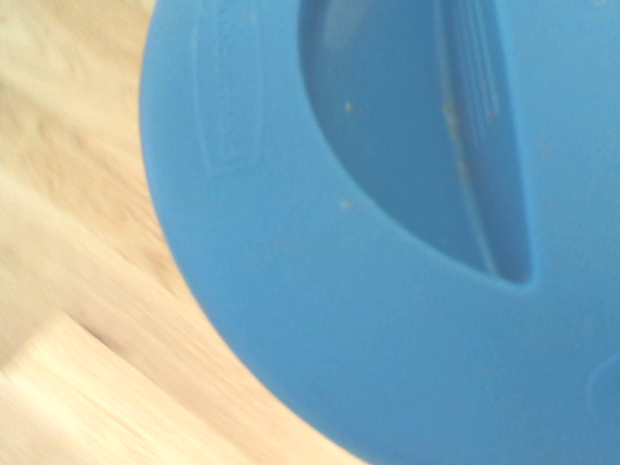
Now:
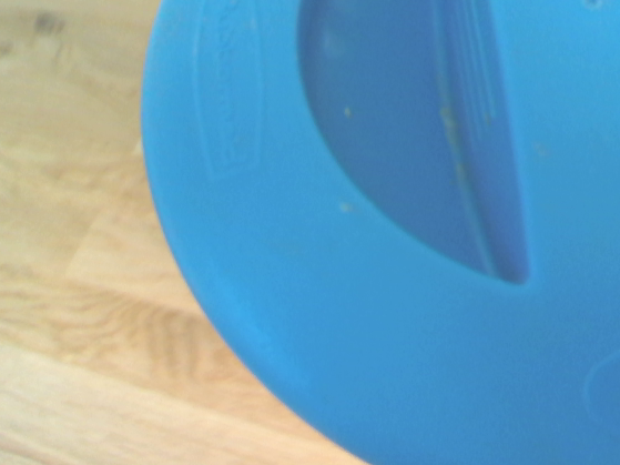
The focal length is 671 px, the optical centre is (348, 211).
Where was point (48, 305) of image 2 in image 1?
out of view
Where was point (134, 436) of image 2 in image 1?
out of view
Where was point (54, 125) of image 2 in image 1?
out of view
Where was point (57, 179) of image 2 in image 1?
out of view
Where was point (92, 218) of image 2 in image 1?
out of view
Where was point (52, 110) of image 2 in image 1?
out of view
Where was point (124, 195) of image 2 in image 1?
out of view
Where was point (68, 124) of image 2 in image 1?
out of view
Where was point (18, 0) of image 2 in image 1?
out of view
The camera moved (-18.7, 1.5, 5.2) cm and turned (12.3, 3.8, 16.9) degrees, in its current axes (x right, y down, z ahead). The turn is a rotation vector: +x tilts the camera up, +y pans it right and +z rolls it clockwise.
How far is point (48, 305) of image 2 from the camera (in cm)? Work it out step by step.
In image 1: out of view, so can't triangulate
Depth by eye ≈ 40.0 cm
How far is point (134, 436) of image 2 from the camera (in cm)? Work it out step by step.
In image 1: out of view, so can't triangulate
Depth by eye ≈ 36.5 cm
